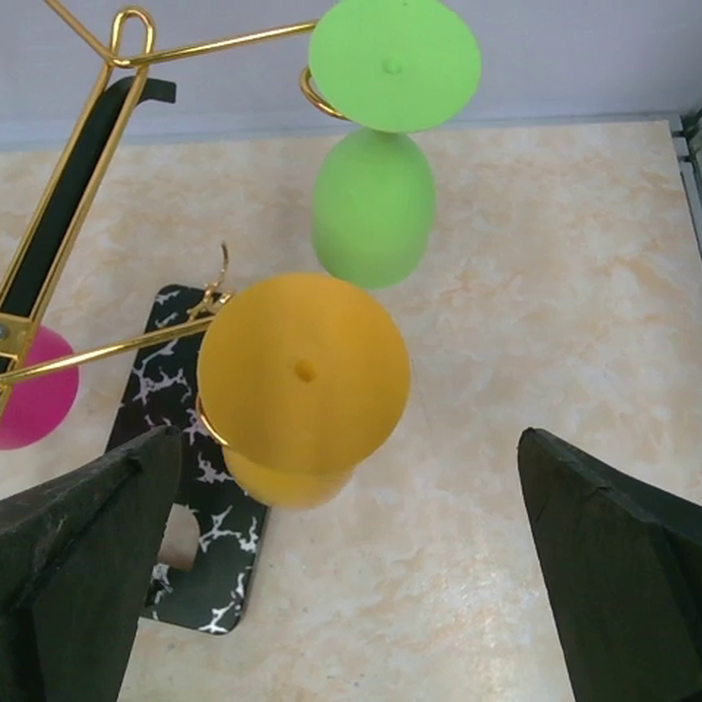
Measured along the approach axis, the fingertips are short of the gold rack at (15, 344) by 5.9 centimeters.
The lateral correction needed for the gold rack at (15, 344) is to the left.
